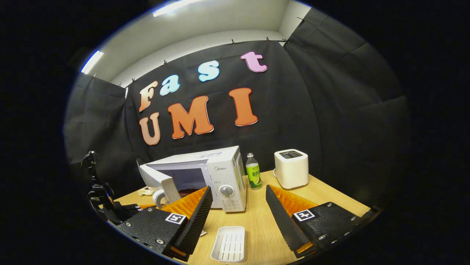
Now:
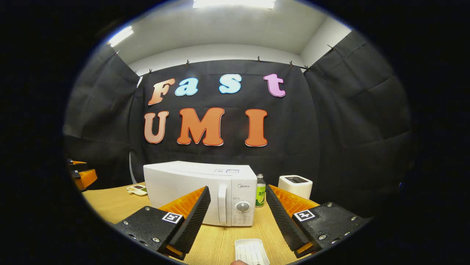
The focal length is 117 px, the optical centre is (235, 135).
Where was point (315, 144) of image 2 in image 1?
[310, 113]
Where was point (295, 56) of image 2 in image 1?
[273, 32]
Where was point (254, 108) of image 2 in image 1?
[237, 87]
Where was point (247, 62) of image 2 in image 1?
[221, 47]
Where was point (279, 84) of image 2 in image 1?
[259, 59]
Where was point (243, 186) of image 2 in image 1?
[220, 168]
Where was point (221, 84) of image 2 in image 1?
[200, 74]
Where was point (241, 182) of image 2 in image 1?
[216, 164]
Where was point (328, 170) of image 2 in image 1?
[330, 140]
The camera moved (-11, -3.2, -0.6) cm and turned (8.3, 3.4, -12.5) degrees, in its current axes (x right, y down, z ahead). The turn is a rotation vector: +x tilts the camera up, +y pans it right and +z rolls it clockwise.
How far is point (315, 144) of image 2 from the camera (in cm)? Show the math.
Match in image 1: (310, 113)
Lens distortion: too large to triangulate
Depth by eye ~ 79.0 cm
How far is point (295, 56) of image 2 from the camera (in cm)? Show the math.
Match in image 1: (273, 32)
Lens distortion: too large to triangulate
Depth by eye ~ 165.8 cm
